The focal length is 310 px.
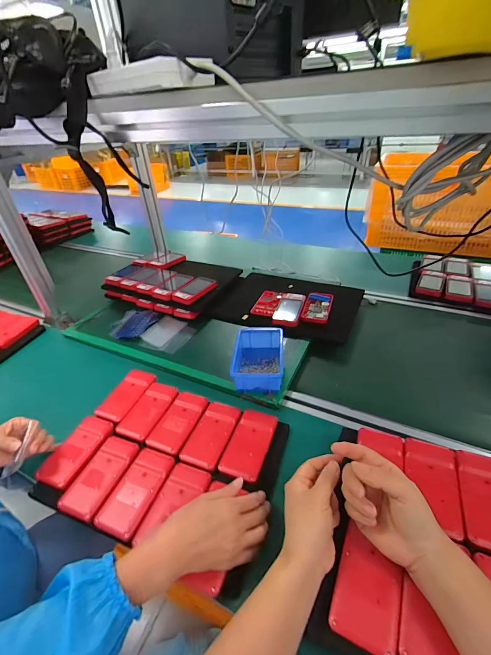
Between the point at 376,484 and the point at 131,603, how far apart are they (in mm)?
276

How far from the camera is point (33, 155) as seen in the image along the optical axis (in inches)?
27.44

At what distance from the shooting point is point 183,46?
0.498 metres

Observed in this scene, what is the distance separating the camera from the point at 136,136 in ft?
1.632

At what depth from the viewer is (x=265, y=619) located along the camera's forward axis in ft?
0.988

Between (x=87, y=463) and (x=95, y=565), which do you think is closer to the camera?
(x=95, y=565)

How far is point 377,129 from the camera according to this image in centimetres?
34.2

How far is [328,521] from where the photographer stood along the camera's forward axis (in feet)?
1.131

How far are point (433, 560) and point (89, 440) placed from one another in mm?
505

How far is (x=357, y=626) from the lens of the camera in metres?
0.305

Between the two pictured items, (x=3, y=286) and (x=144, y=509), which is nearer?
(x=144, y=509)

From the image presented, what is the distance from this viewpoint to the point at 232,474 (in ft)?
1.531

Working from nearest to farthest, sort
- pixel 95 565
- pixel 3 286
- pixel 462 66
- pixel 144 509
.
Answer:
pixel 462 66
pixel 95 565
pixel 144 509
pixel 3 286

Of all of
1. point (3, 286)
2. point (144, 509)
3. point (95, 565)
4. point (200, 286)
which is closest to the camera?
point (95, 565)

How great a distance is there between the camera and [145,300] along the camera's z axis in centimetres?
86.6

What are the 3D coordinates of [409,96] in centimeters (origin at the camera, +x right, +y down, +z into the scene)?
(16.5, -23.2, 31.2)

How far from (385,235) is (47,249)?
1988mm

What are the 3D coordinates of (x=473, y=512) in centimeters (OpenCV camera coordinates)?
(27.1, 22.0, 37.0)

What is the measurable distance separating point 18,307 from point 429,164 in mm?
1215

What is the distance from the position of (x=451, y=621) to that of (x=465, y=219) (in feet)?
6.700

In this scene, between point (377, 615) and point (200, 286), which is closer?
point (377, 615)

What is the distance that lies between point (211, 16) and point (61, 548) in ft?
3.101

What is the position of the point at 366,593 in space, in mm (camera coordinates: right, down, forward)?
(126, 276, 323)
